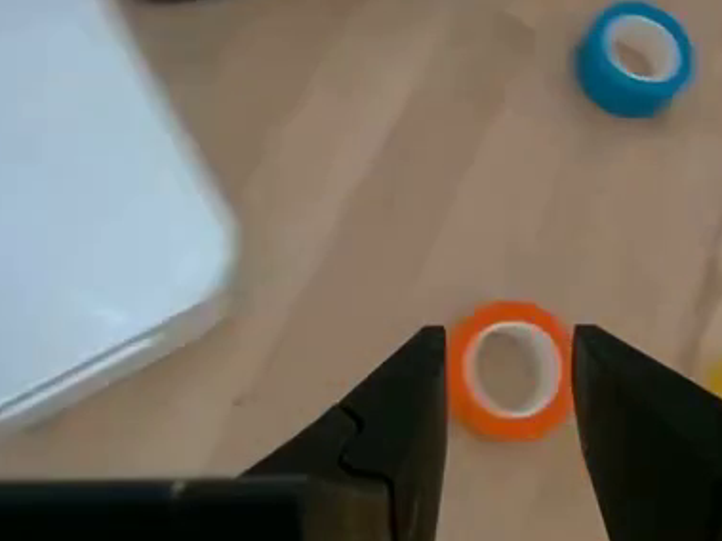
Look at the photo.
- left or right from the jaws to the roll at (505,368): right
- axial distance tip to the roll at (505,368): 16.4 centimeters
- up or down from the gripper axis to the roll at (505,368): down
